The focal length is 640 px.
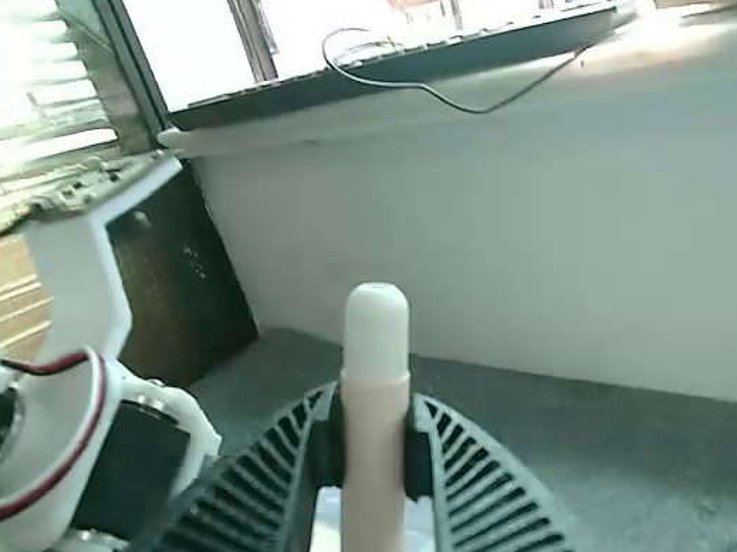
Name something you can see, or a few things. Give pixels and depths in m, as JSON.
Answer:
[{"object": "white marker", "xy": [377, 329], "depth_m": 0.119}]

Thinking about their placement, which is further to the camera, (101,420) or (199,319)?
(199,319)

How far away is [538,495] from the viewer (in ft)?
0.304

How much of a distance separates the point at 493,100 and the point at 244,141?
0.956 ft

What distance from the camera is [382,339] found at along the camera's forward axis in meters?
0.119

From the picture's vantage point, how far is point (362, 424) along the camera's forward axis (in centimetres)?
12.1

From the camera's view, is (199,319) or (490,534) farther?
(199,319)

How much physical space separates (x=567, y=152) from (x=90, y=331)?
0.373m

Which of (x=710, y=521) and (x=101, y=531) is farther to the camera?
(x=710, y=521)

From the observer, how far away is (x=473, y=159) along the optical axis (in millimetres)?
525

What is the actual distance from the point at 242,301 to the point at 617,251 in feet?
1.734

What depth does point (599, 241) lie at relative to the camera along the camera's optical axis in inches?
19.22

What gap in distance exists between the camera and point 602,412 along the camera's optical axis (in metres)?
0.514

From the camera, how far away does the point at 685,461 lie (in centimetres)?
44.0

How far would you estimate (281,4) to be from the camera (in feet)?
2.871

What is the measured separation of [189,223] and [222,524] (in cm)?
75.3

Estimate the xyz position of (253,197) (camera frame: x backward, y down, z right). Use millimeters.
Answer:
(-726, -87, -128)

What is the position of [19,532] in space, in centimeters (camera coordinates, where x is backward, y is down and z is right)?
(-17.1, 6.7, -9.0)
